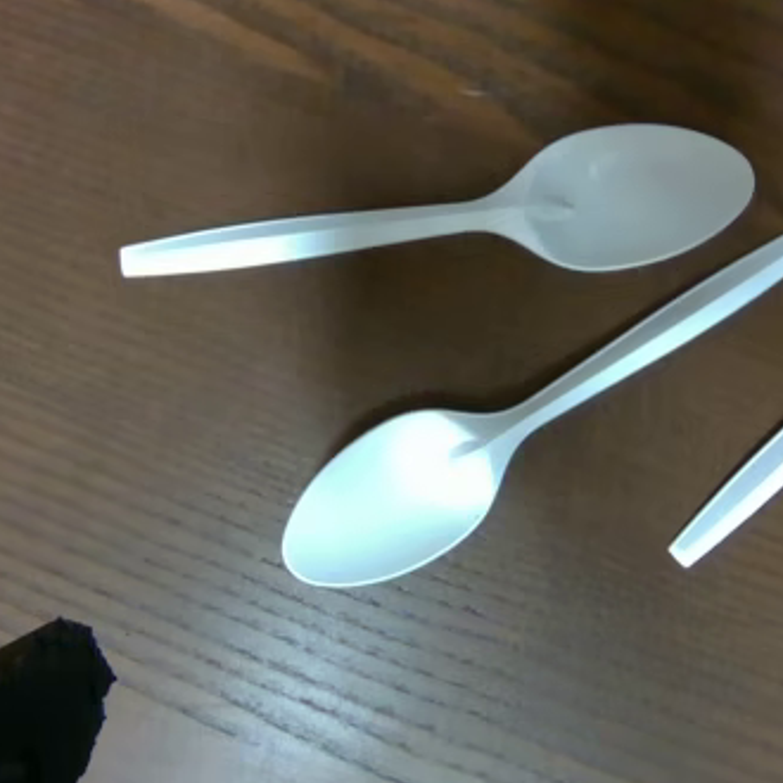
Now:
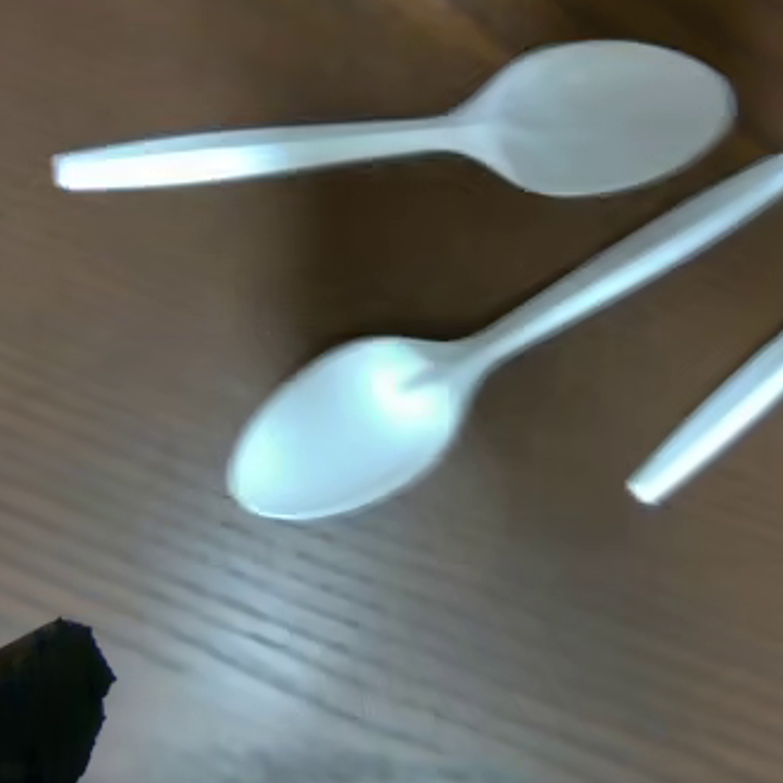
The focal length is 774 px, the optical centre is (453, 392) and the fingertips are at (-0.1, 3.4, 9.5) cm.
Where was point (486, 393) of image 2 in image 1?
[525, 460]
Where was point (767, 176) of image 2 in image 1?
out of view
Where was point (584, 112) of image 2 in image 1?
[614, 191]
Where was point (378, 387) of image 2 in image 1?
[422, 458]
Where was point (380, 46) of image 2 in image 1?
[417, 136]
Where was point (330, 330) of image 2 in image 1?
[375, 403]
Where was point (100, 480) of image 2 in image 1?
[158, 549]
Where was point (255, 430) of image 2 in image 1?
[307, 501]
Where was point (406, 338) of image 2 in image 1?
[449, 410]
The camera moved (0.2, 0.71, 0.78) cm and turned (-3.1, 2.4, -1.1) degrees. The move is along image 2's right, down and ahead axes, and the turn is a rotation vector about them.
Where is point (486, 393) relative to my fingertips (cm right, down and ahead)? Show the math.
Match in image 1: (525, 460)
Lens distortion: small
Without the rotation = (525, 460) rotated by (3.1, -2.4, 1.1) degrees = (491, 419)
Shift in y = 419 - 393 = 26 px
Pixels from centre = 419 - 392 = 27 px
Depth = (focal length * move down - pixels from centre * move ahead) / shift = (774 * 0.71 - 27 * 0.78) / 26 = (549.54 - 21.06) / 26 = 528.48 / 26 = 20.3 cm
Right of the camera = (x - centre x) * depth / focal length = (486 - 453) * 20.3 / 774 = 0.9 cm
Down from the camera = (y - centre y) * depth / focal length = (393 - 392) * 20.3 / 774 = 0.0 cm
From the fingertips = (right, down, depth) - fingertips = (0.9, 0.0, 20.3) - (-0.1, 3.4, 9.5) = (1.0, -3.4, 10.8) cm
Between the fingers? no
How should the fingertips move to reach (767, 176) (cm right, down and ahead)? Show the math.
Match in image 1: out of view, so can't triangulate
Depth by eye: about 20.5 cm
Right of the camera = (x - centre x) * depth / focal length = (767 - 453) * 20.5 / 774 = 8.3 cm
Down from the camera = (y - centre y) * depth / focal length = (176 - 392) * 20.5 / 774 = -5.7 cm
From the fingertips = (right, down, depth) - fingertips = (8.3, -5.7, 20.5) - (-0.1, 3.4, 9.5) = (8.4, -9.1, 11.0) cm
Between the fingers? no
